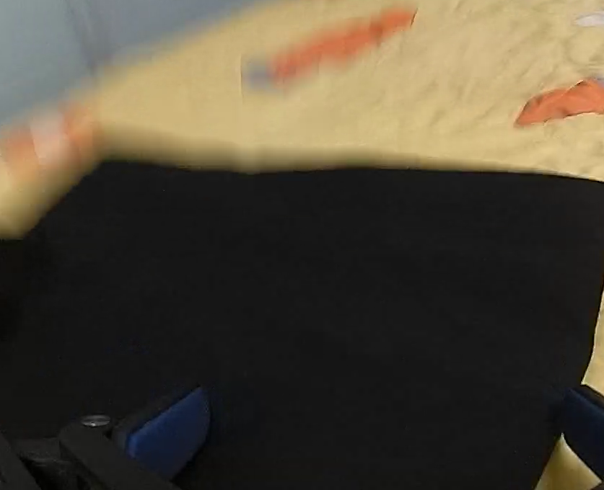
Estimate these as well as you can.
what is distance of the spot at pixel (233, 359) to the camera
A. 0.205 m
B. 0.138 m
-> A.
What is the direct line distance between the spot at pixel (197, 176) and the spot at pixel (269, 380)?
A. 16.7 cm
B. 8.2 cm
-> A.
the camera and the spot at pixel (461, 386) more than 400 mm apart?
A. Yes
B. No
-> B.
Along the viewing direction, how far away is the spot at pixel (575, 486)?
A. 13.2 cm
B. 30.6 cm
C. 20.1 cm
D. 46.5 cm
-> A.
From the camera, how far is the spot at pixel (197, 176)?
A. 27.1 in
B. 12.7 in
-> B.
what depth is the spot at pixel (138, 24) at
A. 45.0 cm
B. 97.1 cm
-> B.
